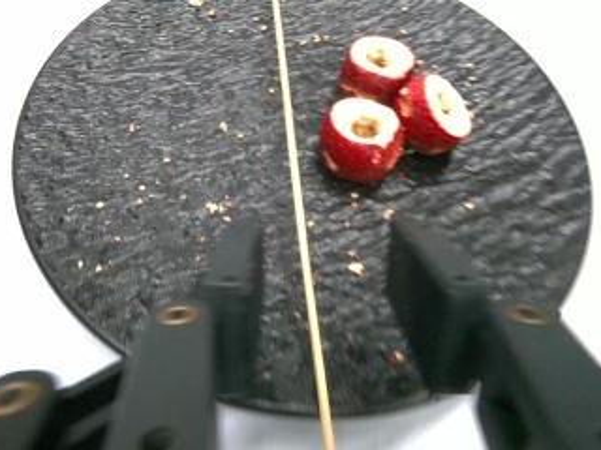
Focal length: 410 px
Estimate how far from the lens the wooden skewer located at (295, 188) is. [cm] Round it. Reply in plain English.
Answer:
From the viewpoint of this photo, the wooden skewer located at (295, 188) is 15 centimeters away.
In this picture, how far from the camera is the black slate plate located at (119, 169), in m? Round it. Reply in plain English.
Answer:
The black slate plate located at (119, 169) sits 0.14 meters from the camera.
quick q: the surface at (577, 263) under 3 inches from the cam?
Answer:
no
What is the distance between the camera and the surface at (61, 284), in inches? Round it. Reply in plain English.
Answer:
The distance from the camera to the surface at (61, 284) is 4 inches.
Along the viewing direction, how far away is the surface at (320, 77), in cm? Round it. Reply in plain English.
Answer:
The camera sees the surface at (320, 77) at a depth of 18 centimeters.
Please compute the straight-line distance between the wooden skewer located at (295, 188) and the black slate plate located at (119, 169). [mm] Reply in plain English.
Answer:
The distance of the wooden skewer located at (295, 188) from the black slate plate located at (119, 169) is about 64 millimeters.
